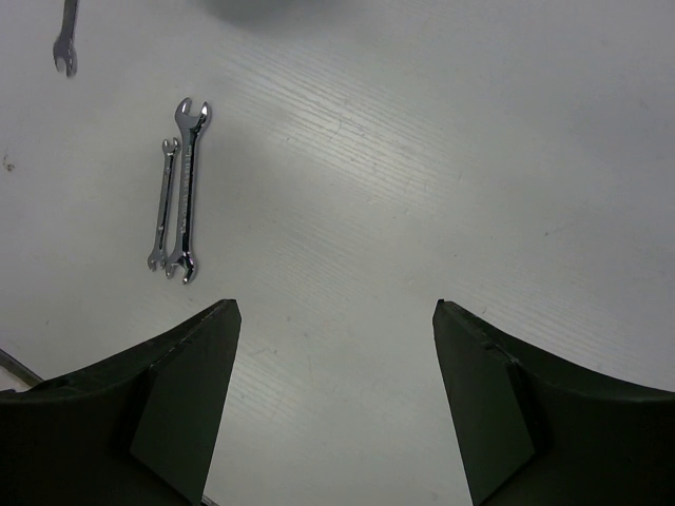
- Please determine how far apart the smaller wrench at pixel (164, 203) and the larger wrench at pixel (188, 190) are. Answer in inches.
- 0.9 in.
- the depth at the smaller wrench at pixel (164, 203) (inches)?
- 13.1 in.
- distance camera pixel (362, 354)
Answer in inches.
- 11.7 in.
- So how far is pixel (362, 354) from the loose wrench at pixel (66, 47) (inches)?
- 14.5 in.
